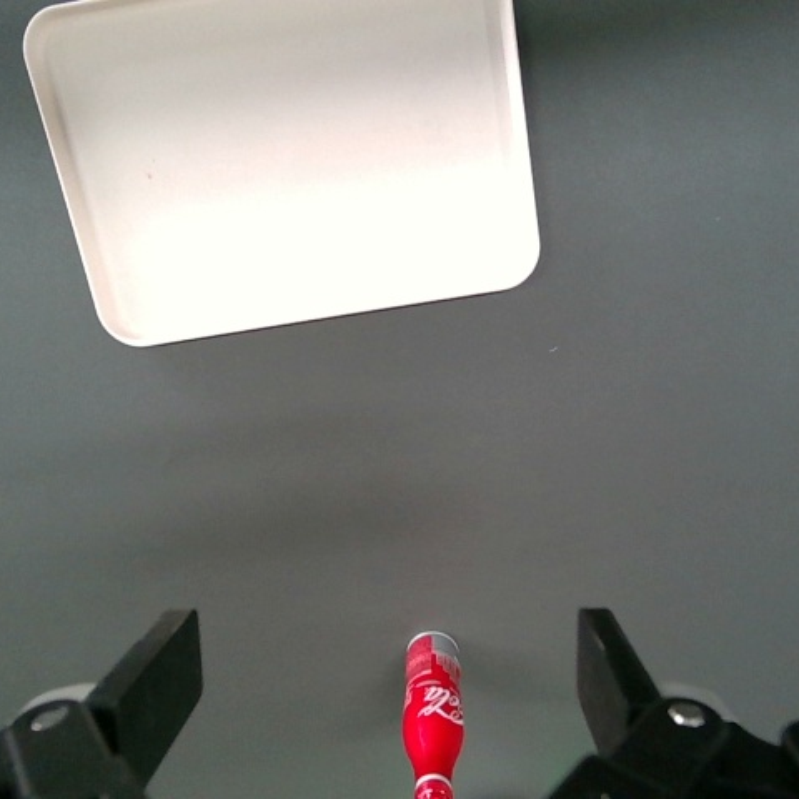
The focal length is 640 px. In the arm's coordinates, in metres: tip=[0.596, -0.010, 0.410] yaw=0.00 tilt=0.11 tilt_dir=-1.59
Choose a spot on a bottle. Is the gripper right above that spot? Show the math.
Bottle: at (431, 703)
Spot straight below the gripper: (413, 346)
Error right in the picture ≈ 0.011 m
Error up in the picture ≈ -0.290 m
Picture right, in the arm's axes = (cos(yaw), sin(yaw)) = (cos(0.00), sin(0.00)) = (1.000, 0.000)
Picture up, in the arm's axes = (-sin(yaw), cos(yaw)) = (0.000, 1.000)
Move = error right × picture right + error up × picture up = 0.011 × (1.000, 0.000) + (-0.290) × (0.000, 1.000) = (0.011, -0.290) m
Goal = tip + move = (0.596, -0.010) + (0.011, -0.290) = (0.607, -0.300) m
Length of the move = √(0.011² + (-0.290)²) = 0.290 m
Lined up (within 0.02 m)? 0.290 ≥ 0.02, so no
